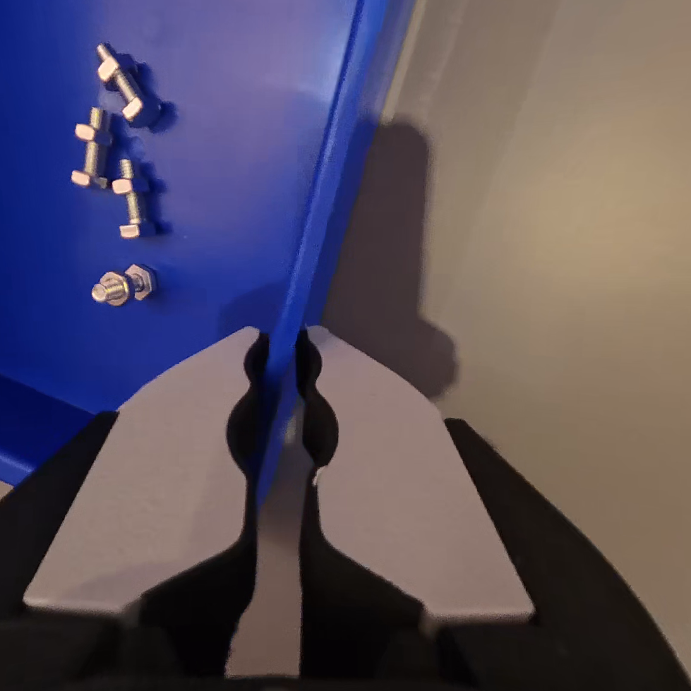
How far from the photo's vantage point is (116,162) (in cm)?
20.2

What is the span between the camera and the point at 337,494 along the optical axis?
7.8 centimetres

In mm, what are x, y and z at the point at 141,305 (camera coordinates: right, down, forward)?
(-92, -17, 216)

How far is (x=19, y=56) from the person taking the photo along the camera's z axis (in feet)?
0.66

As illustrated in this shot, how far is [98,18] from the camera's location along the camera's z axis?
0.19 metres

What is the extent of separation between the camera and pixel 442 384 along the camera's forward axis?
207 millimetres

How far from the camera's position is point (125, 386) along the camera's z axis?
22.8 centimetres

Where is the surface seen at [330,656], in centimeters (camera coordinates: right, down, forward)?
(-0.9, 15.0, 23.8)

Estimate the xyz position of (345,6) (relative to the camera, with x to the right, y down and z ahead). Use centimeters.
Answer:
(-0.2, -11.1, 17.5)

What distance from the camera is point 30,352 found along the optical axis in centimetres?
23.6

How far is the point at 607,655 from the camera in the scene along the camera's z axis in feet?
0.20

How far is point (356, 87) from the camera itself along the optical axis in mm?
96
